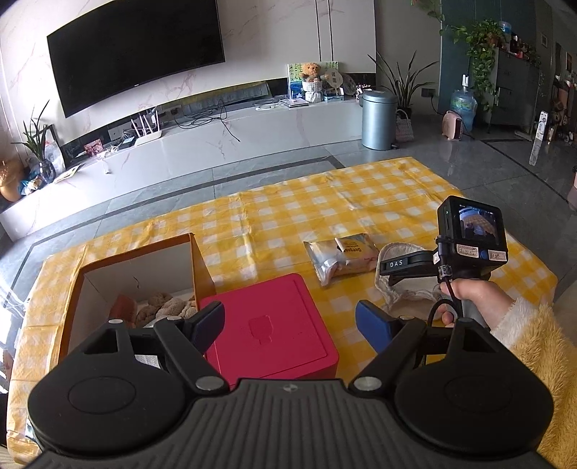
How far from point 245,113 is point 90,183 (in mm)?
1197

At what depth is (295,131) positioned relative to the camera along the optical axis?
1.737 meters

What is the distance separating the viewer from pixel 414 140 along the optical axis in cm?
186.1

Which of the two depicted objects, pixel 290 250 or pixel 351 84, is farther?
pixel 351 84

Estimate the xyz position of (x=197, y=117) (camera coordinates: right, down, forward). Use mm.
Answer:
(-647, -870, 1678)

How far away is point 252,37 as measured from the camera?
1437 mm

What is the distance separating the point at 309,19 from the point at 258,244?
182.6 centimetres

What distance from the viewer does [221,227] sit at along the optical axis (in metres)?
0.565

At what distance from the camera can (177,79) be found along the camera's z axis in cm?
148.6

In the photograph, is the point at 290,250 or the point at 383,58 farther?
the point at 383,58

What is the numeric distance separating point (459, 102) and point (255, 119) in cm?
193.6

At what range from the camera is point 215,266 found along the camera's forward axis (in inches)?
18.97

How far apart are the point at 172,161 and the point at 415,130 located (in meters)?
1.957

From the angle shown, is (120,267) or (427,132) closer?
(120,267)

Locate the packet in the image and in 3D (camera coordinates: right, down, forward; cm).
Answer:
(341,257), at (8.2, 2.6, 42.2)

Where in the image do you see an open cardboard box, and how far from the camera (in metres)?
(140, 273), 0.386 metres

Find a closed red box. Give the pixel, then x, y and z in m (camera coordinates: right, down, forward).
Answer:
(271, 332), at (-0.018, 0.087, 0.249)

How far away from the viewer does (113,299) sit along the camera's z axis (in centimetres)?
40.0

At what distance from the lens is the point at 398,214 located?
1.794ft

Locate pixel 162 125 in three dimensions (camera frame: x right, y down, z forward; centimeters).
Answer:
(-89.7, -81.2, 162.7)

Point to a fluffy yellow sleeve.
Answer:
[540,342]

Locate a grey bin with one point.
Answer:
(378,119)

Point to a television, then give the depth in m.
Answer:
(136,51), 1.180 m
